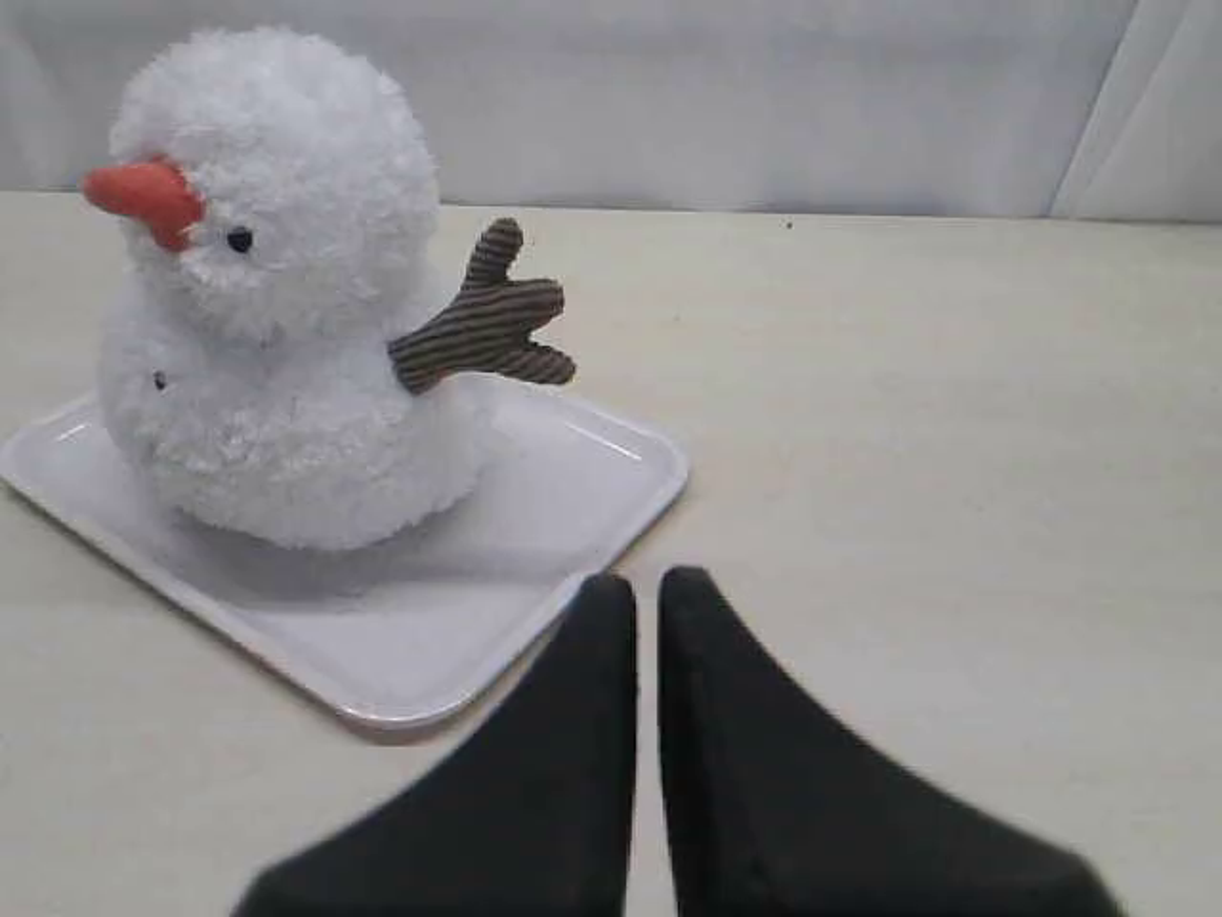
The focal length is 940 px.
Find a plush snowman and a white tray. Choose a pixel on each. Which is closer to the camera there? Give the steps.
Plush snowman: at (294, 396), depth: about 31.7 cm
White tray: at (401, 629), depth: about 35.2 cm
Comparison: 31.7 < 35.2
Closer: plush snowman
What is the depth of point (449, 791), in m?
0.068
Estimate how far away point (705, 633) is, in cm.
9.7
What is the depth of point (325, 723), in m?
0.319
